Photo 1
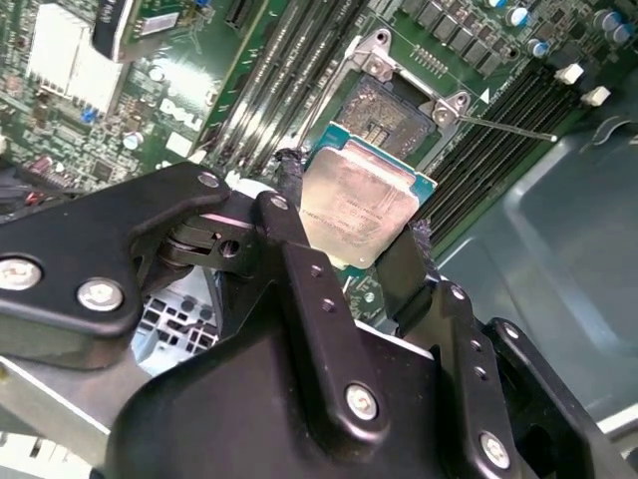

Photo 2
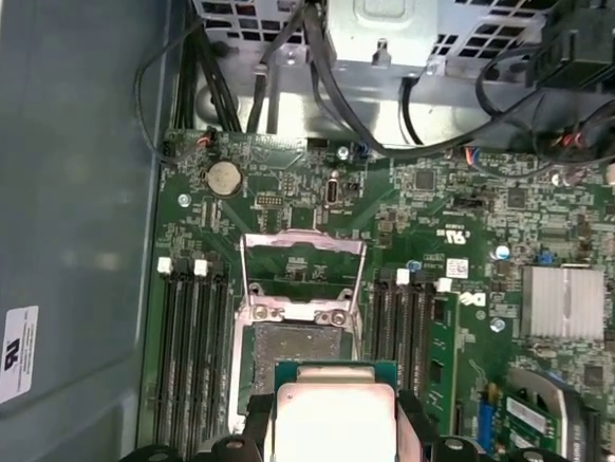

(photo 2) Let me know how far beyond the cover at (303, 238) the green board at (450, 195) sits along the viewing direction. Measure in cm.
5.9 centimeters
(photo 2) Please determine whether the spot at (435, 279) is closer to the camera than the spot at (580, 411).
no
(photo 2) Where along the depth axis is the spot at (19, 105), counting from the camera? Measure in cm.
13.1 centimeters
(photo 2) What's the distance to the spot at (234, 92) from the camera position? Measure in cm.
28.1 centimeters
